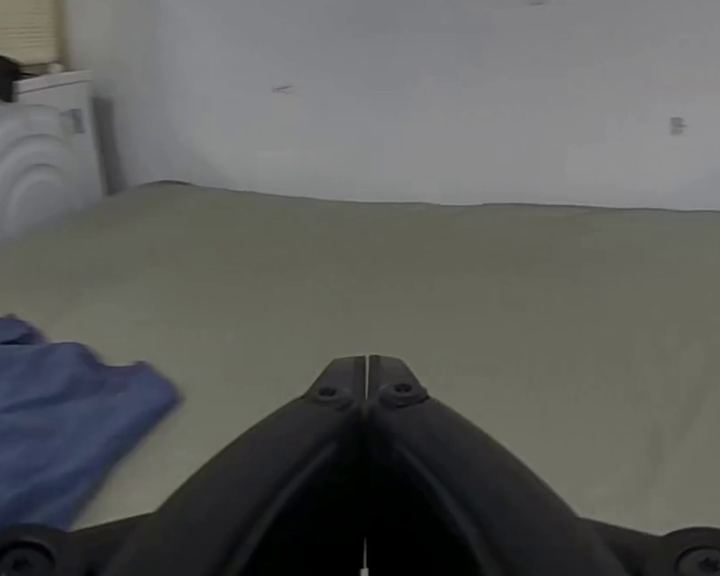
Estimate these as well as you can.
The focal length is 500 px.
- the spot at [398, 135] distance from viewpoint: 116.3 cm.
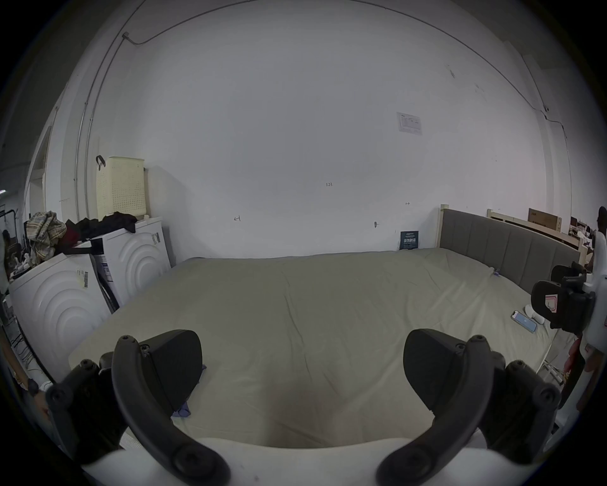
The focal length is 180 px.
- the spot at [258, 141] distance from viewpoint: 105.3 cm.
